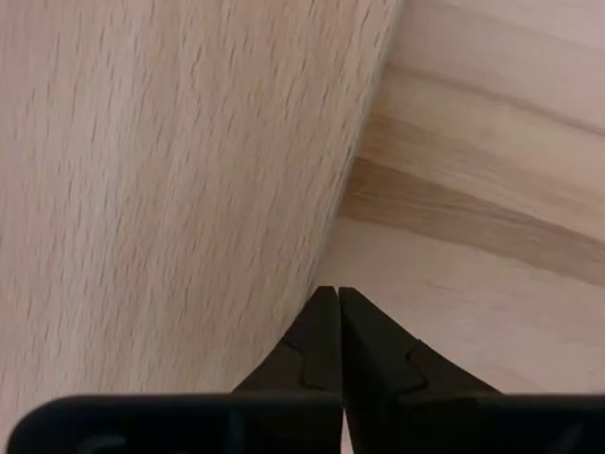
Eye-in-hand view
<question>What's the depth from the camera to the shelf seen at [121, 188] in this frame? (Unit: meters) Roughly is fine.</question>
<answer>0.10</answer>
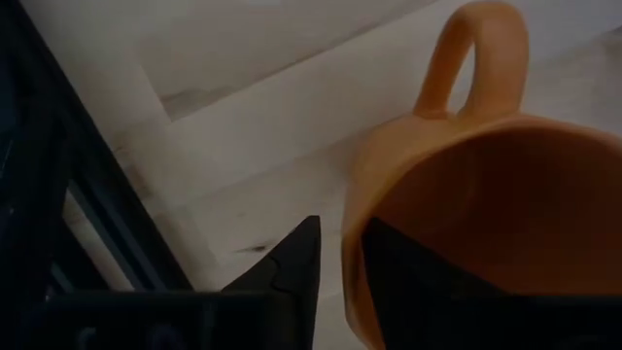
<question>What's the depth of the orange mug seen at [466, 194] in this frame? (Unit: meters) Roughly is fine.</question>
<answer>0.15</answer>
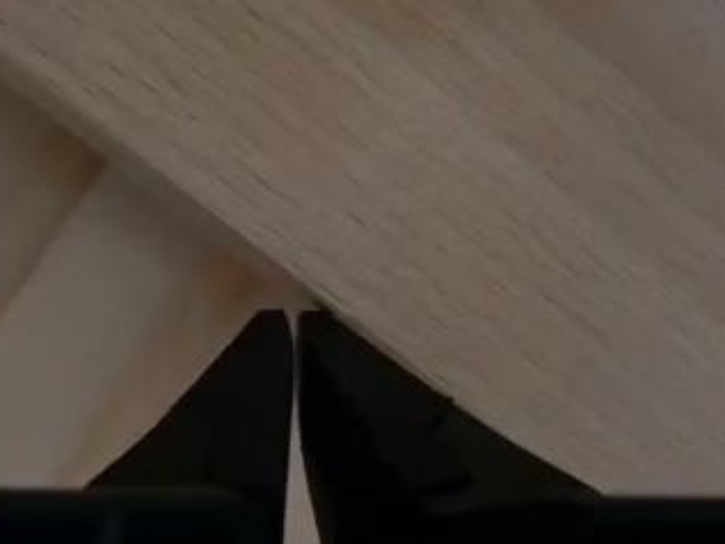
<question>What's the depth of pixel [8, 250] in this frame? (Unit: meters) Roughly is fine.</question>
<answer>0.12</answer>
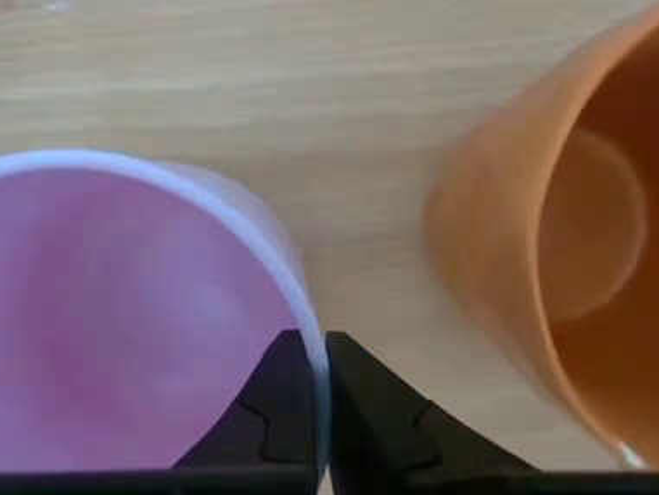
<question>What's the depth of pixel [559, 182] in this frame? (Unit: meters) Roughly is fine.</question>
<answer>0.19</answer>
